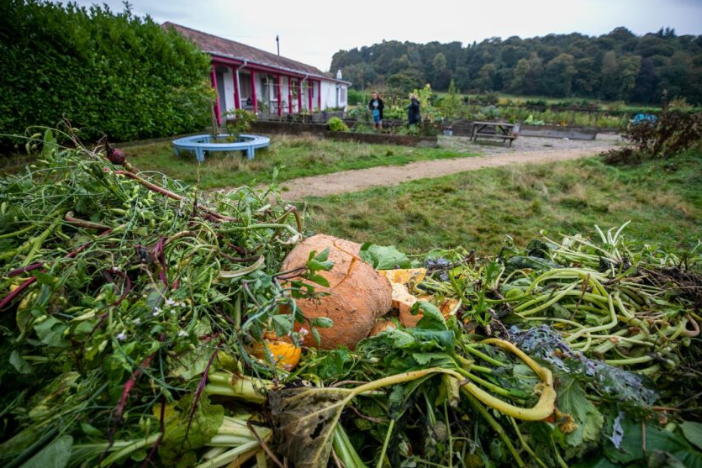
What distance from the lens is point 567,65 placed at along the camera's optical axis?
4949 cm

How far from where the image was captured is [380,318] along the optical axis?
177cm

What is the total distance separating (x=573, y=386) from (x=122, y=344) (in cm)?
155

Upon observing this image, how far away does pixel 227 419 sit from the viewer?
1108mm

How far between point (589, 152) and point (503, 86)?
5182cm

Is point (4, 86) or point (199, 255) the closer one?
point (199, 255)

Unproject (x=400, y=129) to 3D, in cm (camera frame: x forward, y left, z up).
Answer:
(1342, -208, 439)

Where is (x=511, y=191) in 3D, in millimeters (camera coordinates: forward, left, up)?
(6577, -3307, 884)

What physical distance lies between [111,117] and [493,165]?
1143cm

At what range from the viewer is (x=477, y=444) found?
3.81 feet

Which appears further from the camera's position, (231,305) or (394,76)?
(394,76)

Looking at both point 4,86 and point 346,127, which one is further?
point 346,127

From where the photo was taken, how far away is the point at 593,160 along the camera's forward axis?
9561mm

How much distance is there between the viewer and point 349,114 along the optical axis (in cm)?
1962

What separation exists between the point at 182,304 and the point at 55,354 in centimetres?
40

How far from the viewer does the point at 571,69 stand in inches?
1899

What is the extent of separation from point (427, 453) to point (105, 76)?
11.9 meters

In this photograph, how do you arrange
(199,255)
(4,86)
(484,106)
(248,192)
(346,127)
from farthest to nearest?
(484,106), (346,127), (4,86), (248,192), (199,255)

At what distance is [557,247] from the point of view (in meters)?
2.40

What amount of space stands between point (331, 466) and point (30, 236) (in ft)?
5.00

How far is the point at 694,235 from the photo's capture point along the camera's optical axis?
186 inches

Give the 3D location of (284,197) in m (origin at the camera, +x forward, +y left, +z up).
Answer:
(6.22, 1.30, 0.72)

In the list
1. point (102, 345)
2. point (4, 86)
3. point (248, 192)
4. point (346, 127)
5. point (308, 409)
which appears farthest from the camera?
point (346, 127)
